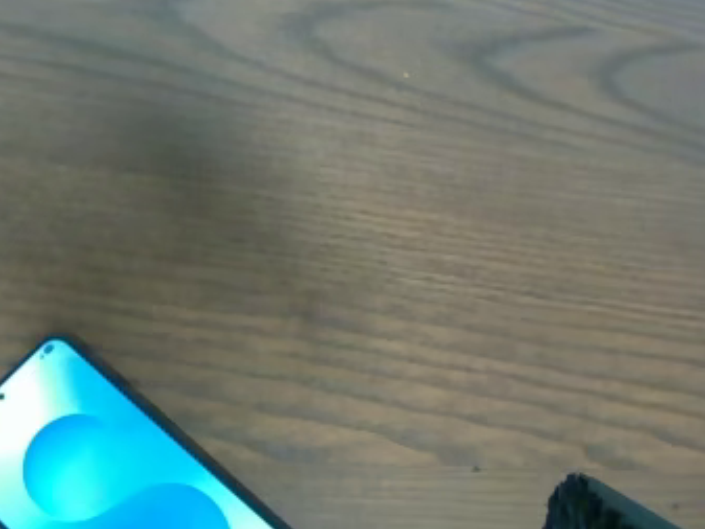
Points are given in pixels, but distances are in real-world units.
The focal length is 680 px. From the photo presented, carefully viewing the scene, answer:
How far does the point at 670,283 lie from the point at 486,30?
7.55 inches

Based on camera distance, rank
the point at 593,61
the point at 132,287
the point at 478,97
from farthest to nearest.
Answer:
the point at 593,61
the point at 478,97
the point at 132,287

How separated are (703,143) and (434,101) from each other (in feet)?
0.611

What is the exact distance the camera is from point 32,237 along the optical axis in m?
0.313

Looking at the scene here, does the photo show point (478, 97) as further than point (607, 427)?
Yes

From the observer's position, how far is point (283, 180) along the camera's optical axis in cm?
36.7

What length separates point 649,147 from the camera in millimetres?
457

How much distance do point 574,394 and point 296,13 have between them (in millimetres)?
269

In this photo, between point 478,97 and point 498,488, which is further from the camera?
point 478,97

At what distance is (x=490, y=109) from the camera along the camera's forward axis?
1.408 feet

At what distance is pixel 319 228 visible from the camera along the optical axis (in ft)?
1.191

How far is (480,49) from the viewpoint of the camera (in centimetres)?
44.6

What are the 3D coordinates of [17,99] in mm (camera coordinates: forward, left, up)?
(337, 175, 87)

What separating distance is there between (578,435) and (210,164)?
238 mm

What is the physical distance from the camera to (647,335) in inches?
15.85

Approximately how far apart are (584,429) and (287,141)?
0.717 feet

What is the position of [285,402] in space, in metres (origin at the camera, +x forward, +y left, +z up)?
(0.324, 0.033, -0.066)

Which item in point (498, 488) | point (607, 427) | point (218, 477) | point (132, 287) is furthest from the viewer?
point (607, 427)

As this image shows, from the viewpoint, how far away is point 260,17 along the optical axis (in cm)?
40.3

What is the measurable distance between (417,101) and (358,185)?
72 mm

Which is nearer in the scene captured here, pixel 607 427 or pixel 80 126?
pixel 80 126

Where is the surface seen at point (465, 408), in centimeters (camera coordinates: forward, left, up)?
(35.2, -5.5, -7.3)

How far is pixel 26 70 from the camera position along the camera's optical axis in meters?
0.344
